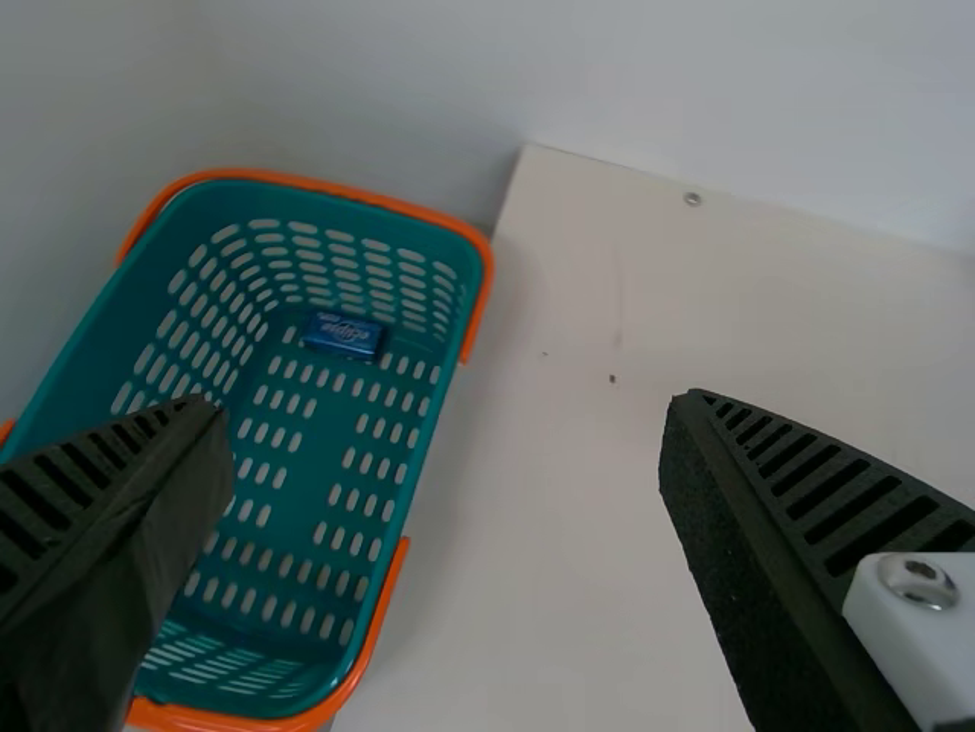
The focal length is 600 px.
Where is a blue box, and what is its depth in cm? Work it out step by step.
Pixel: (345, 336)
Edge pixels: (307, 328), (380, 344)
Size in pixels = sqrt((380 - 307)^2 + (344 - 328)^2) = 75 px
True size: about 8.0 cm
Depth = focal length * true size / size in pixels = 600 * 8.0 / 75 = 64.0 cm
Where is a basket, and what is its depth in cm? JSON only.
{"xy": [101, 368], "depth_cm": 42.3}
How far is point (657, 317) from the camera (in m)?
0.510
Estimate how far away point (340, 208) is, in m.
0.503
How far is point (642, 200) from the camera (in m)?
0.565
